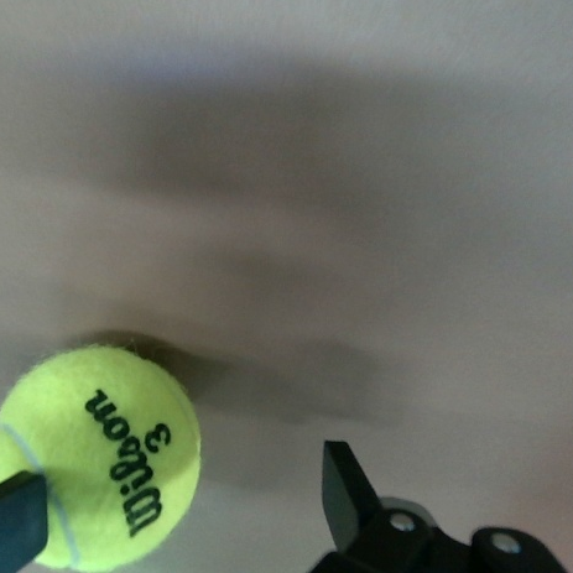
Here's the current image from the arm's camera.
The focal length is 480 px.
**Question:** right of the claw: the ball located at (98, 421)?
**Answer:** No.

